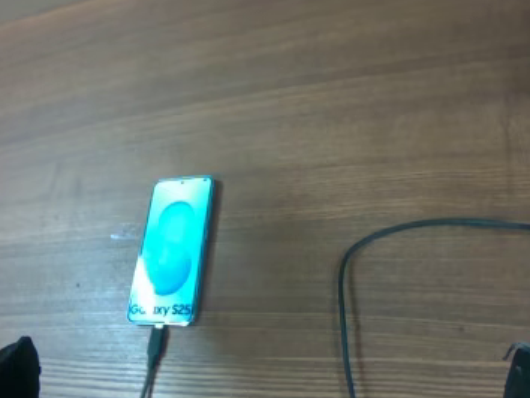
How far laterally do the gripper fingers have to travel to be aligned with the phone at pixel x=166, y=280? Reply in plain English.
Taken left-right from the claw, the phone at pixel x=166, y=280 is located 10 cm left.
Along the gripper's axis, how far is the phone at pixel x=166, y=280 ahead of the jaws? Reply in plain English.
Measured along the approach axis, the fingertips are short of the phone at pixel x=166, y=280 by 30 cm.
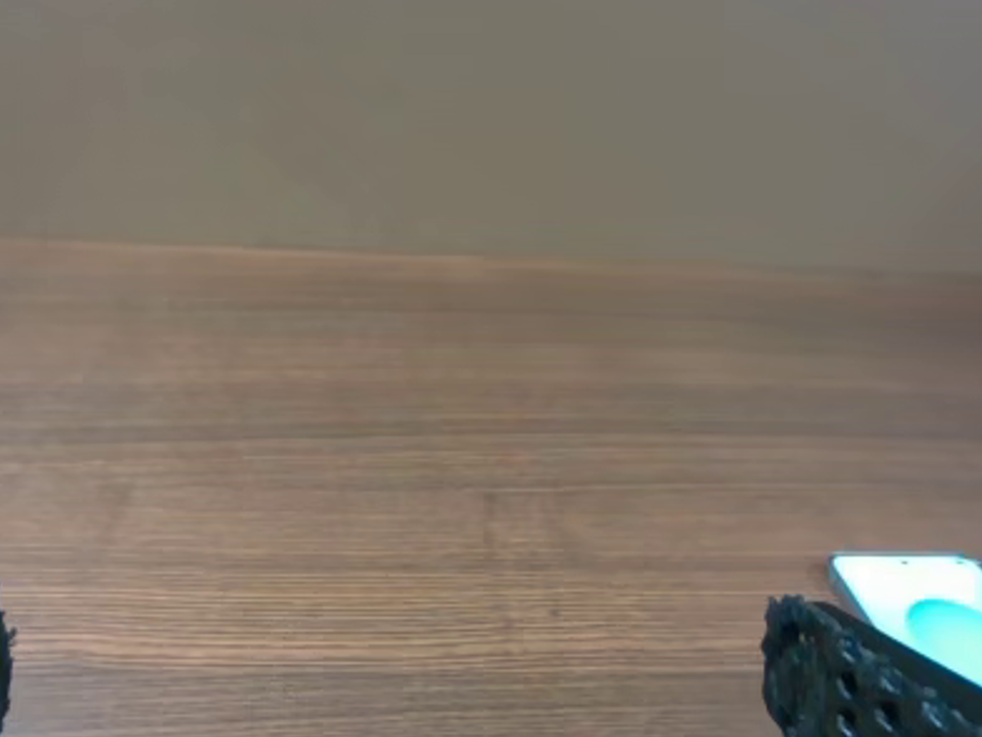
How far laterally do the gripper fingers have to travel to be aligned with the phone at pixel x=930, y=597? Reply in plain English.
Taken left-right from the claw, the phone at pixel x=930, y=597 is located 22 cm right.
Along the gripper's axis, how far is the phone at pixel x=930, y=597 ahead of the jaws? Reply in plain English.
Measured along the approach axis, the fingertips are short of the phone at pixel x=930, y=597 by 19 cm.
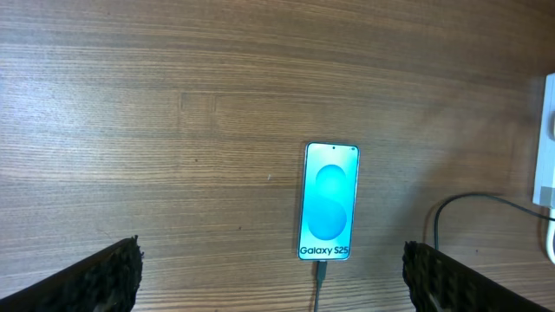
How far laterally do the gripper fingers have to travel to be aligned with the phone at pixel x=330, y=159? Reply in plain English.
Taken left-right from the claw, the phone at pixel x=330, y=159 is located 6 cm right.
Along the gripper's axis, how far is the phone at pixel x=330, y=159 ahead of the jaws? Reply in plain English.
Measured along the approach axis, the fingertips are short of the phone at pixel x=330, y=159 by 24 cm.
